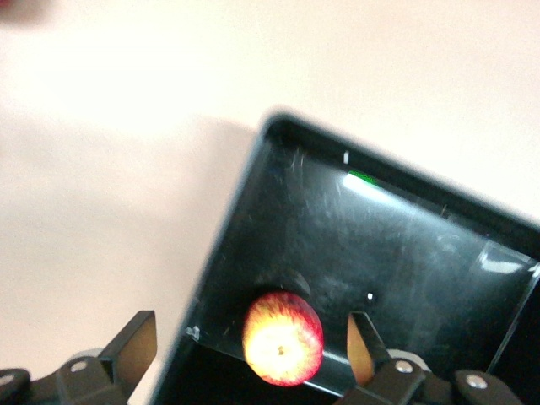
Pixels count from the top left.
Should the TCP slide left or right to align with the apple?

I'd say right.

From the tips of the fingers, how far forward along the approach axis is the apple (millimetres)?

Roughly 92mm.

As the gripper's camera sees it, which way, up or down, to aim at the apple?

Move down in the image.

